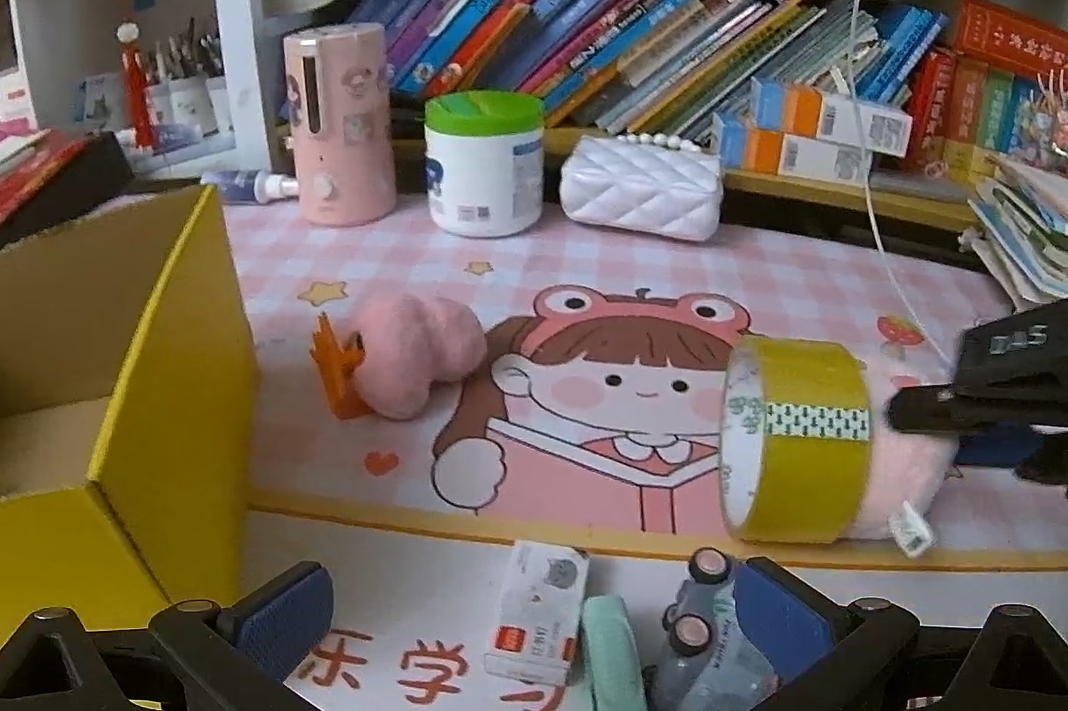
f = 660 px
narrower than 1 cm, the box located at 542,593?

No.

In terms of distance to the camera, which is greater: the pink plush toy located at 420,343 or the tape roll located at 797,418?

pink plush toy

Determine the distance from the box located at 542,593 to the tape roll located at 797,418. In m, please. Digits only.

0.115

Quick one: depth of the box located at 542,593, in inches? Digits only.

9.4

